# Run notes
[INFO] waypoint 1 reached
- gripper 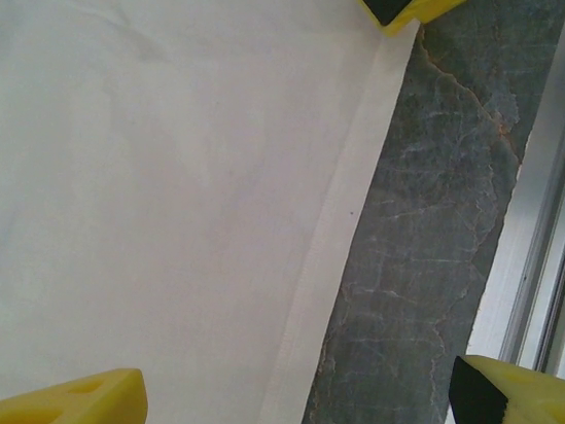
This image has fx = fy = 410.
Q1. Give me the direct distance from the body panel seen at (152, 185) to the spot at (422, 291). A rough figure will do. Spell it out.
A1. Seventeen centimetres.

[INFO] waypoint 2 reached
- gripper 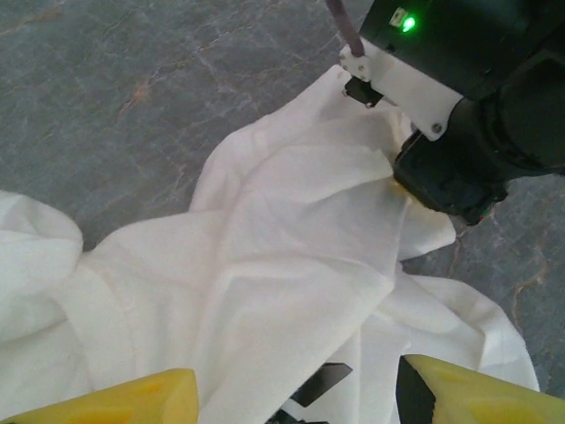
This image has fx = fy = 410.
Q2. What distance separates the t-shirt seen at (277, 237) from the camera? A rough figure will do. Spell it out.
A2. Twenty-two centimetres.

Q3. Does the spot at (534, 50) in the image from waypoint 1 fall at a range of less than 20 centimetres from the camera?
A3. No.

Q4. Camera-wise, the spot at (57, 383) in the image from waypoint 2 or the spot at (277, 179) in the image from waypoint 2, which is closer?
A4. The spot at (57, 383) in the image from waypoint 2.

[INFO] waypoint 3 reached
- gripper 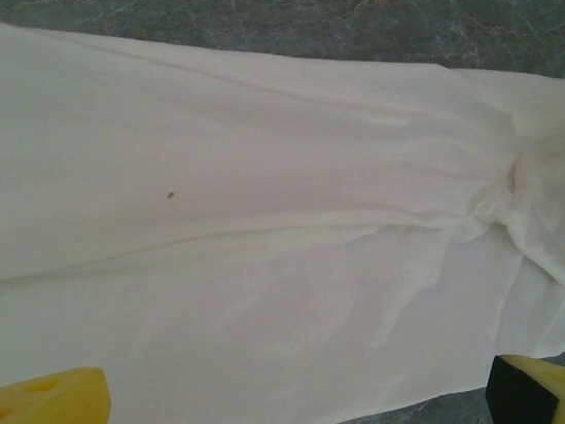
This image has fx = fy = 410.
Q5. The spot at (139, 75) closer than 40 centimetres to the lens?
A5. Yes.

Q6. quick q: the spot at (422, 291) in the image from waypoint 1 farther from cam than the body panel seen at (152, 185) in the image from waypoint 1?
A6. No.

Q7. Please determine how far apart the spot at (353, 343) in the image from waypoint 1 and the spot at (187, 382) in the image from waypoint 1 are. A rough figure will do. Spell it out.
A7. Nine centimetres.

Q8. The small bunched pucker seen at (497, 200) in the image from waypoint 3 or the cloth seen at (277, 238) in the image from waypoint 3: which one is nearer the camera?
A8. The cloth.

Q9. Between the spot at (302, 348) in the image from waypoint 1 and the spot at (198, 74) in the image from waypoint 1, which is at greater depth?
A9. The spot at (198, 74) in the image from waypoint 1.

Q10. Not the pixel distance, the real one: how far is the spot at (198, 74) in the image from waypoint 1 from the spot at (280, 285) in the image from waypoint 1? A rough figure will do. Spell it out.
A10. Fifteen centimetres.

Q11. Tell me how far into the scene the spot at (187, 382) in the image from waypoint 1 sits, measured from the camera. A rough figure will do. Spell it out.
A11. Twenty-two centimetres.

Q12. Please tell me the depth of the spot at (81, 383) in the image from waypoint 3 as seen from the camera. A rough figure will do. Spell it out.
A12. Eight centimetres.

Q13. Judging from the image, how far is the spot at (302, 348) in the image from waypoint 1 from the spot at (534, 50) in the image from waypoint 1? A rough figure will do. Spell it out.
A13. Twenty-two centimetres.

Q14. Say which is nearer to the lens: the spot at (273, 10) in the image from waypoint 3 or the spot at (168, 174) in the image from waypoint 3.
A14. The spot at (168, 174) in the image from waypoint 3.

